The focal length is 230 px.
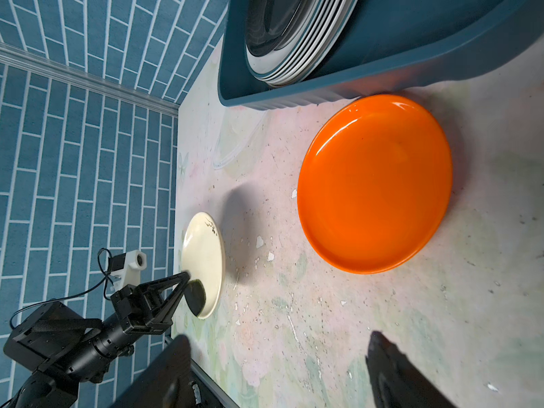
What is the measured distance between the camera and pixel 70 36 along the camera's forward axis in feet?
1.934

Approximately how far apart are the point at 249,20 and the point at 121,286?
1.358 feet

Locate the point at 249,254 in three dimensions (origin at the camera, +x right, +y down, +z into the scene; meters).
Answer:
(-0.037, 0.080, 0.380)

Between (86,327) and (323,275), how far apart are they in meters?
0.343

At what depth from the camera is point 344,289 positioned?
23.3 centimetres

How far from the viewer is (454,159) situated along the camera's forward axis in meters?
0.172

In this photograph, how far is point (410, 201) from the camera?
0.186m

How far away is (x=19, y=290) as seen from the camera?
0.562m

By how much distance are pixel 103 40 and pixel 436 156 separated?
78.3cm

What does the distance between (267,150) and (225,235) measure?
183 mm

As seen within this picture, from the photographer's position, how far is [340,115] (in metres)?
0.235

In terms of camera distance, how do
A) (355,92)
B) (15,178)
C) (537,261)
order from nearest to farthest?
(537,261), (355,92), (15,178)

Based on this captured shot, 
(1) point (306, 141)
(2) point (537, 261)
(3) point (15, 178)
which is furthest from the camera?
(3) point (15, 178)

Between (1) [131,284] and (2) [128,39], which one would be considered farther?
(2) [128,39]

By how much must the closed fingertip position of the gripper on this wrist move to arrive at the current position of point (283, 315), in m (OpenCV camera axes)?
(0.016, 0.086, 0.209)

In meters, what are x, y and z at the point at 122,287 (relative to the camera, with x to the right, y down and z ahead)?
(-0.224, 0.118, 0.343)

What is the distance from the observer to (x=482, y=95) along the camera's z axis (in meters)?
0.162

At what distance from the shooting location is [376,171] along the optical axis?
213 mm

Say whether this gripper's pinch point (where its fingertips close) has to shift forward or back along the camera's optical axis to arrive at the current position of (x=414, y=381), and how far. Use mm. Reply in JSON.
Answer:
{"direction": "back", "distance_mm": 27}

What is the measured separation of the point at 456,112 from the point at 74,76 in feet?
3.039

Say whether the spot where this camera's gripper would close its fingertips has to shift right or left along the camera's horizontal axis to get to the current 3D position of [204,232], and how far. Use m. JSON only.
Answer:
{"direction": "left", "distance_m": 0.110}

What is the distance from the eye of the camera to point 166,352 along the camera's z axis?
80mm

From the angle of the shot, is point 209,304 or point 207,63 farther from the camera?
point 207,63

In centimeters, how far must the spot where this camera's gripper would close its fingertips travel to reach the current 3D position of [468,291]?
15.2

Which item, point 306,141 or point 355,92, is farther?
point 306,141

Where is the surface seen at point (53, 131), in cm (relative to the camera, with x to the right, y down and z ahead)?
(-60.9, -18.7, 65.5)

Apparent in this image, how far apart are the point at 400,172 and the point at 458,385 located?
0.498 ft
